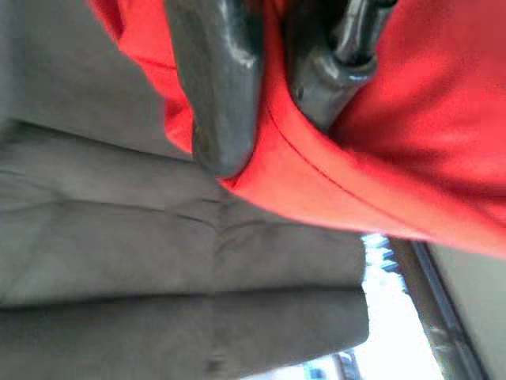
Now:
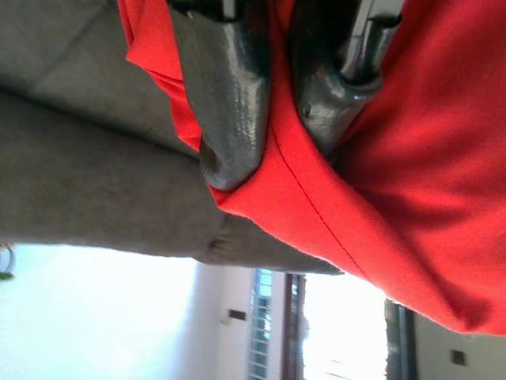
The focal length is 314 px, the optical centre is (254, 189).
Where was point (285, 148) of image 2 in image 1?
moved
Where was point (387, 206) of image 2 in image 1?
on the gripper
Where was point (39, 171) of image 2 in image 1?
[54, 366]
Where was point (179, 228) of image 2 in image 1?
[192, 366]
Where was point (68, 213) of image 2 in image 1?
out of view
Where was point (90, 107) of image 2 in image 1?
[89, 292]
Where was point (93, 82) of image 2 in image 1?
[87, 273]
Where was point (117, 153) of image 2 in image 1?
[118, 322]
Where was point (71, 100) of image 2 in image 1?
[73, 293]
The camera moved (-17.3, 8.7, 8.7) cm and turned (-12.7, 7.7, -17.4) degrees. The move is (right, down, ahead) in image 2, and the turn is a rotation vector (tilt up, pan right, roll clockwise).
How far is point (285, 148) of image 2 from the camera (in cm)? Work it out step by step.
Match in image 1: it moved, so can't triangulate
Depth ≈ 6.4 cm
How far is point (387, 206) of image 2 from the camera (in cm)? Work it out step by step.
Match in image 1: it moves with the camera, so can't triangulate
Depth ≈ 8.1 cm
